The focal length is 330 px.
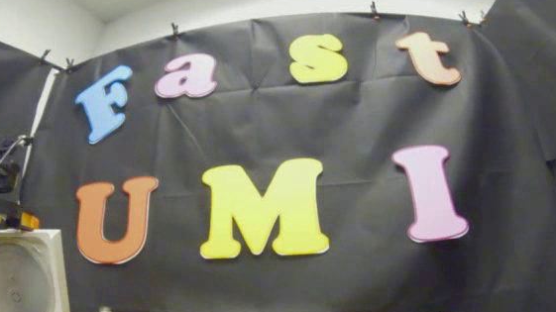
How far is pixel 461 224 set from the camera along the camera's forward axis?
723 millimetres

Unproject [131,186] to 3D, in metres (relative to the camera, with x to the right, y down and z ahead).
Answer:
(-0.468, 0.090, 0.937)

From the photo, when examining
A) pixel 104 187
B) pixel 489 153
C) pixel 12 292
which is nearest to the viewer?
pixel 12 292

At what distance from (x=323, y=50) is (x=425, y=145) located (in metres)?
0.56

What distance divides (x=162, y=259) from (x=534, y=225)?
3.680ft

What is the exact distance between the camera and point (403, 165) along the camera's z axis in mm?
850

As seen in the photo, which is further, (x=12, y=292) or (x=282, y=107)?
(x=282, y=107)

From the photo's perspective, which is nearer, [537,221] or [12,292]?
[12,292]

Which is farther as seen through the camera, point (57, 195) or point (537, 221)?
point (57, 195)

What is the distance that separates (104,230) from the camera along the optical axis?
87.2 cm

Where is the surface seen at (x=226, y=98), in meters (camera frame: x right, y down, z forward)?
(-0.173, -0.233, 1.083)

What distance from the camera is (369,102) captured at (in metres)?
1.00

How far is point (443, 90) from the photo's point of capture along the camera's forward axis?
977 millimetres

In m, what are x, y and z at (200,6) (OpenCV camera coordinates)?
(-0.522, -1.289, 2.043)

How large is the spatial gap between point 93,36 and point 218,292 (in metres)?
2.57

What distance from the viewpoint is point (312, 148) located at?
0.96 meters

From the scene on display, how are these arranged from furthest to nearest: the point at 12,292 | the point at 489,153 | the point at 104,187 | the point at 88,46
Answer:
1. the point at 88,46
2. the point at 104,187
3. the point at 489,153
4. the point at 12,292

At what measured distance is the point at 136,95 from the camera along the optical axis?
1.12 m

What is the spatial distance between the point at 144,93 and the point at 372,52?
858 mm

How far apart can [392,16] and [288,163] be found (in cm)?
93.6

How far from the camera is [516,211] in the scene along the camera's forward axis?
0.72 m

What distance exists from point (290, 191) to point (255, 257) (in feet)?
0.76

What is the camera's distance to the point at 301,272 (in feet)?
2.51
